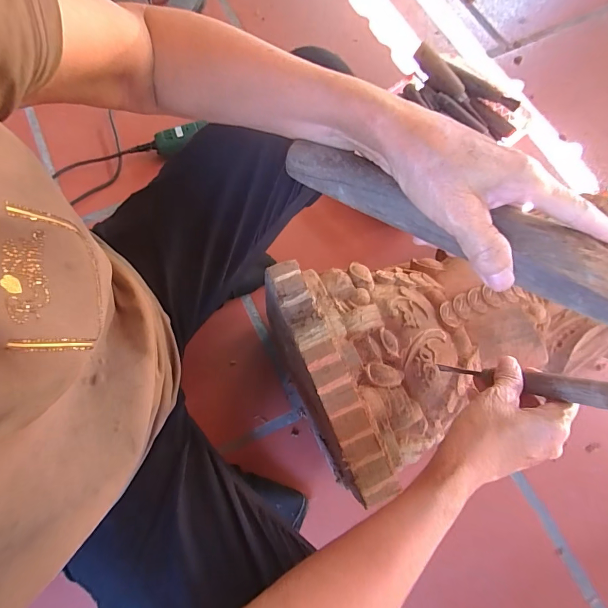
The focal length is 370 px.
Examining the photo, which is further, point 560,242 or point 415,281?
point 415,281

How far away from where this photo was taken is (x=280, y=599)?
22.4 cm

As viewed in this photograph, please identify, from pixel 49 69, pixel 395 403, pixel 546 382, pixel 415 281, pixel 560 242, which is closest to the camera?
pixel 49 69

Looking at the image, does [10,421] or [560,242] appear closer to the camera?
[10,421]

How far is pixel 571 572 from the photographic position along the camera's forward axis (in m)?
0.563

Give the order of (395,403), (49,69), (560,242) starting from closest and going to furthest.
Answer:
(49,69)
(560,242)
(395,403)

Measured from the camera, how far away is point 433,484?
0.273 m

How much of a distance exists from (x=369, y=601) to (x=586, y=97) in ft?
3.473

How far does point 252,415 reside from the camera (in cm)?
60.8

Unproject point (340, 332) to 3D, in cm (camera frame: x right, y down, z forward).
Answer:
(4.3, 3.5, 45.4)

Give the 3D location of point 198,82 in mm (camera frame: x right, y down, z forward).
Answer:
(-81, -166, 275)

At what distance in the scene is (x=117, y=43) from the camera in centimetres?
24.2

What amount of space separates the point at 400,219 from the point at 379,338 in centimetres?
21.1

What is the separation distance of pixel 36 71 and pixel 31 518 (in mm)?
251

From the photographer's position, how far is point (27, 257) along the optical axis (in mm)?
189

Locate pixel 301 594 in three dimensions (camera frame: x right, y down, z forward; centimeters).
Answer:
(-0.2, 18.1, 22.4)

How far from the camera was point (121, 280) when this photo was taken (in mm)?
321

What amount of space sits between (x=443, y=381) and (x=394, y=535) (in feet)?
0.777

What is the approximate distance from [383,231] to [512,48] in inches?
22.99

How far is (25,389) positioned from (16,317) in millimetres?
44

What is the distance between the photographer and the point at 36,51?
19.3cm

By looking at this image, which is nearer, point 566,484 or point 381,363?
point 381,363

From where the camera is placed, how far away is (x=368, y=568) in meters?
0.235
